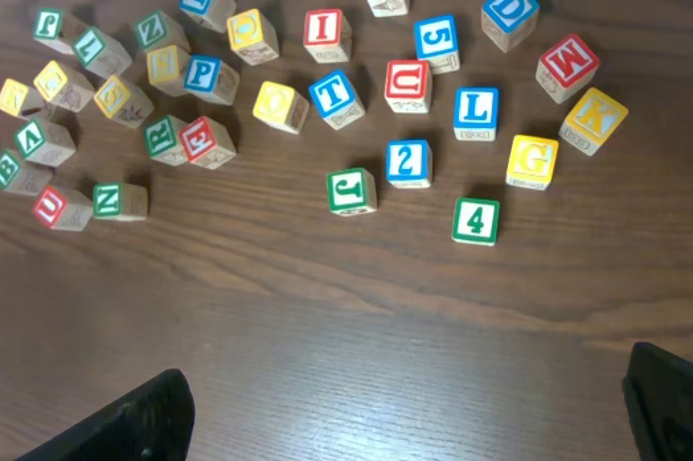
Question: If a wiper moved leftward across the whole photo, which would it pass later, the cube at (352, 193) or the block at (597, 116)?
Answer: the cube

Question: With x counting up from the image's left edge, would assigning the cube at (352, 193)'s x to the block at (597, 116) by mistake give an x that is too large or too small?
Answer: too small

